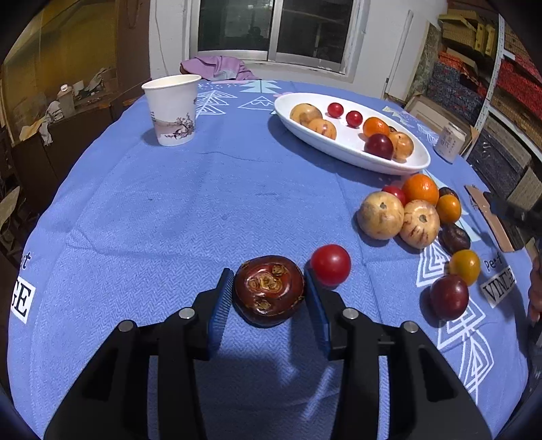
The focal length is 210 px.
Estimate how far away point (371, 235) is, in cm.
15.6
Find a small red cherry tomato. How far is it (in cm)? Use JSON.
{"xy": [354, 118], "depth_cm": 30.0}
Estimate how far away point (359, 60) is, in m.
1.018
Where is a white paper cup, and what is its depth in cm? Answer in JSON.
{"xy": [172, 96], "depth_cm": 18.0}
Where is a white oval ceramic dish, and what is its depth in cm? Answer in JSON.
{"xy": [347, 149], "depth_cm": 19.2}
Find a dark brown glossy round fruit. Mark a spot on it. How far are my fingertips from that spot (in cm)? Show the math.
Where the fingertips would meet: at (267, 277), depth: about 13.1 cm
Dark brown glossy round fruit: at (270, 283), depth: about 10.7 cm
Forward = object depth - fingertip depth = 10.7 - 13.1 = -2.4 cm
Right of the fingertips: about 0.2 cm
Down from the fingertips: about -0.3 cm
Total distance = sqrt(forward^2 + right^2 + down^2) = sqrt((-2.4)^2 + 0.2^2 + (-0.3)^2) = 2.4 cm
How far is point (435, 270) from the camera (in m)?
0.148
